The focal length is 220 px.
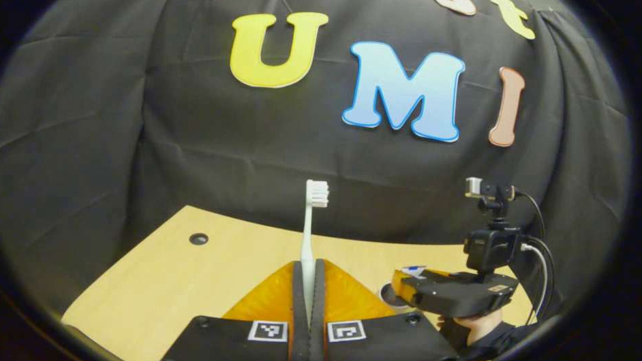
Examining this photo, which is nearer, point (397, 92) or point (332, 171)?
point (397, 92)

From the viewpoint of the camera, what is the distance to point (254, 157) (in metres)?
0.773

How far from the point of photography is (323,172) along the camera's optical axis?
0.776m

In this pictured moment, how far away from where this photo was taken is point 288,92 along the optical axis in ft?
2.223

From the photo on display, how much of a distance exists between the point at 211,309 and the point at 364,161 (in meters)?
0.689

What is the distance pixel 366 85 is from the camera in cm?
64.8

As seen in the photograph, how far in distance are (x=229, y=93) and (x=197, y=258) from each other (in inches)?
25.39

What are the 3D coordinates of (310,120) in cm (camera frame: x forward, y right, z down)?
(71.1, -3.5, -22.9)

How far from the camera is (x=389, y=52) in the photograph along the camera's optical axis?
0.594m

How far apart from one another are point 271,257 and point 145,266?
1.266 ft

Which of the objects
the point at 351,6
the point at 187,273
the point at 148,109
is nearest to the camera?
the point at 187,273

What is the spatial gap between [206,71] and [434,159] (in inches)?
37.31

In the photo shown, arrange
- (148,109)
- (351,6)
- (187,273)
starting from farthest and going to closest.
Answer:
(148,109)
(351,6)
(187,273)

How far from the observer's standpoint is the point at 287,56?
2.086 ft

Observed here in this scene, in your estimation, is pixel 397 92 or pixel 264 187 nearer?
pixel 397 92

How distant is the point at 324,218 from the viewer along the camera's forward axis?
844 millimetres

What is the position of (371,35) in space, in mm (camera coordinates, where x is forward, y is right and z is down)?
(576, 186, -560)

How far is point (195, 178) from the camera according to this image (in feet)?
2.711

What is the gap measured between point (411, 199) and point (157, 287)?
89.0 cm

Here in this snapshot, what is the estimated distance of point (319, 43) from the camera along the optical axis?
60.2 cm

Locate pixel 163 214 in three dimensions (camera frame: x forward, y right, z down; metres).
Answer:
(0.923, -0.823, 0.222)

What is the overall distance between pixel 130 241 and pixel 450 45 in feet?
5.959

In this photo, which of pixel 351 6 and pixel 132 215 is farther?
pixel 132 215
